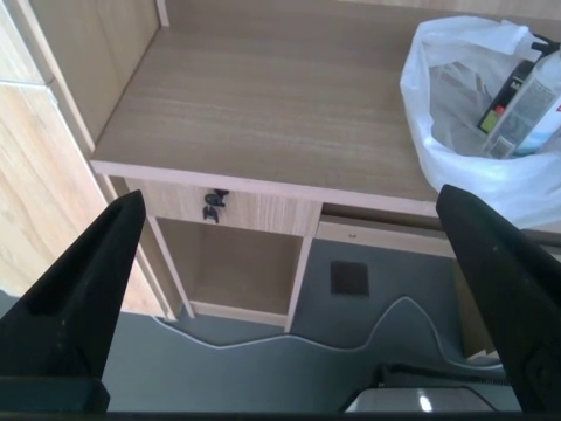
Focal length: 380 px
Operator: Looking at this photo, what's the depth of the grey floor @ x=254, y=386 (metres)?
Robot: roughly 0.984m
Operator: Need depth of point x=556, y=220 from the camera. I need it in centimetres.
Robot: roughly 47.0cm
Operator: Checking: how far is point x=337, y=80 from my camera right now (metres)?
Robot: roughly 0.615m
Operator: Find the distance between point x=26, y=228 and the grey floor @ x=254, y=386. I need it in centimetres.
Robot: roughly 65.7cm
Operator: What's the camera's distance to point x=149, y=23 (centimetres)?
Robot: roughly 62.3cm
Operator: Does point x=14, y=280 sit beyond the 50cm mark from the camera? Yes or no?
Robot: yes
